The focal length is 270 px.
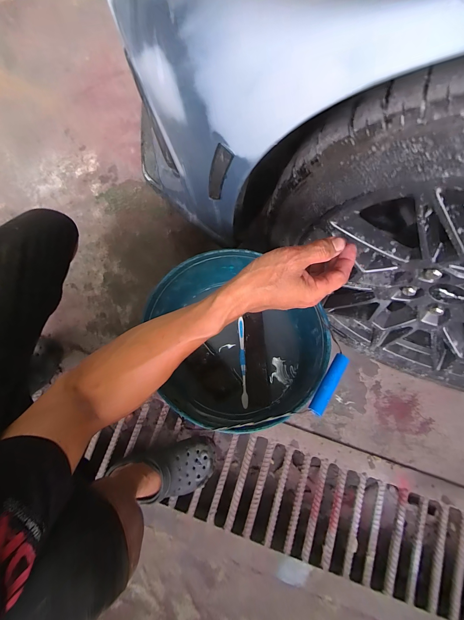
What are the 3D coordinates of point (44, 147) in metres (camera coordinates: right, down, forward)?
(-0.684, -0.593, 0.968)

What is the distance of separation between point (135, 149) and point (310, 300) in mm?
974

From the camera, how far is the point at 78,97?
101.9 centimetres

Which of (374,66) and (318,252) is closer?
(374,66)

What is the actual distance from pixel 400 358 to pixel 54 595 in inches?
28.92

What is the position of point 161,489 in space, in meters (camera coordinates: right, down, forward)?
(-0.157, 0.399, 0.590)

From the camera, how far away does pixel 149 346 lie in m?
0.31

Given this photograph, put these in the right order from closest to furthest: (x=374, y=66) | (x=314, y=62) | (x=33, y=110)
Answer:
(x=374, y=66) → (x=314, y=62) → (x=33, y=110)

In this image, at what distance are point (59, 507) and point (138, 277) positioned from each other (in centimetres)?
66.1

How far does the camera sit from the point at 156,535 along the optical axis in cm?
65.4

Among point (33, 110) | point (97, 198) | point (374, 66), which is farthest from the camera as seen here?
point (33, 110)

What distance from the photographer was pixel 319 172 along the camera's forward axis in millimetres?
337

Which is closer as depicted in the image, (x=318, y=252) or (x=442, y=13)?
(x=442, y=13)

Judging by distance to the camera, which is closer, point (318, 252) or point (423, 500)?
point (318, 252)

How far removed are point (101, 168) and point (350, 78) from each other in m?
0.96

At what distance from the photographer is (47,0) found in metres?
1.26

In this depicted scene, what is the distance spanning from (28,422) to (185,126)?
42.2 centimetres

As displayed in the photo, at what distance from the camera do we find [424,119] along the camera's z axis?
0.24 m

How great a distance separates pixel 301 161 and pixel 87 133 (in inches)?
39.28

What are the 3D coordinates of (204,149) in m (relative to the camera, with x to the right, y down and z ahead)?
(-0.040, -0.237, 0.392)

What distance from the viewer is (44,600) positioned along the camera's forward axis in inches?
8.27

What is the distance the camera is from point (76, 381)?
0.31 metres

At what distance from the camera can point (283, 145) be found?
607 mm
